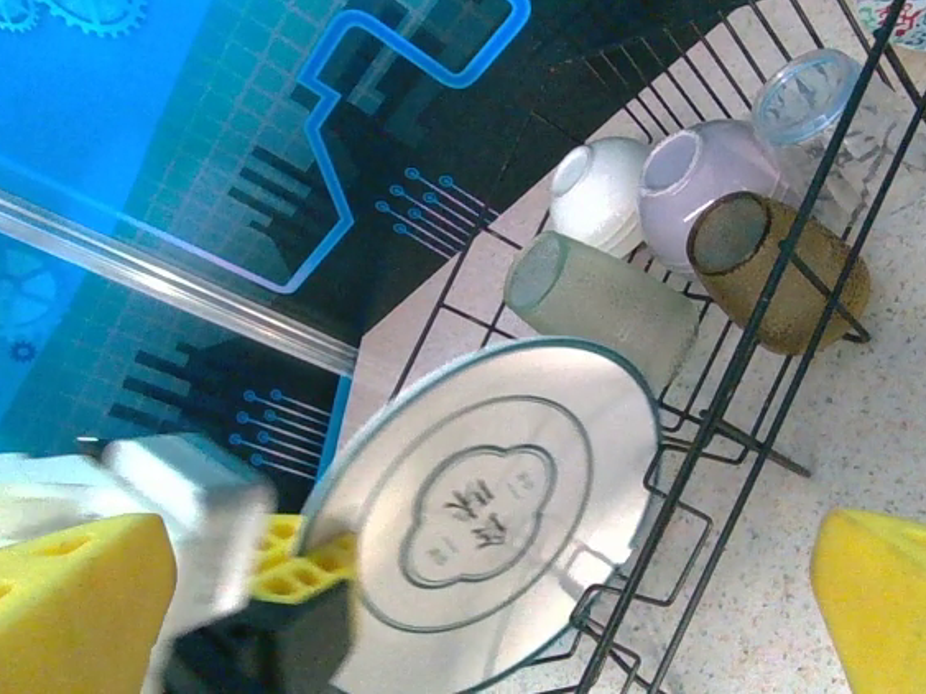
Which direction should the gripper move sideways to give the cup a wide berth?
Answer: left
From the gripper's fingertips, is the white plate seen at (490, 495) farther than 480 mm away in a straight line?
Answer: No
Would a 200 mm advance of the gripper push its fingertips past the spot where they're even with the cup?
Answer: No
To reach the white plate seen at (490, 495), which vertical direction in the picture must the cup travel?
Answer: down
